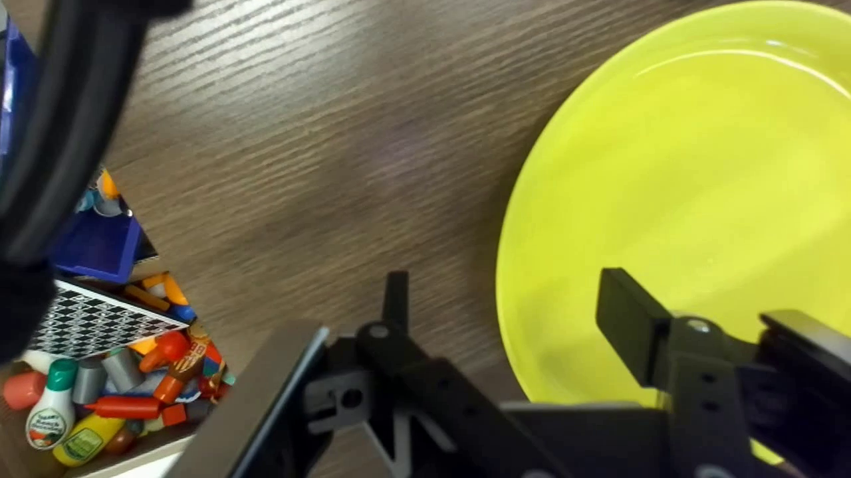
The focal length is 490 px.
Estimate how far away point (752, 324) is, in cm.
21.1
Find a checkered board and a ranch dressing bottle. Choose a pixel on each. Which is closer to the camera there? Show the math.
Checkered board: pixel (93, 322), depth ≈ 66.6 cm
Ranch dressing bottle: pixel (51, 415), depth ≈ 74.5 cm
Depths: 66.6 < 74.5
Answer: checkered board
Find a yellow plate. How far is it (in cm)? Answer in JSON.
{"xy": [683, 186], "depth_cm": 19.3}
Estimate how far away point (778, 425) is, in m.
0.108
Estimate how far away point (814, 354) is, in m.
0.102
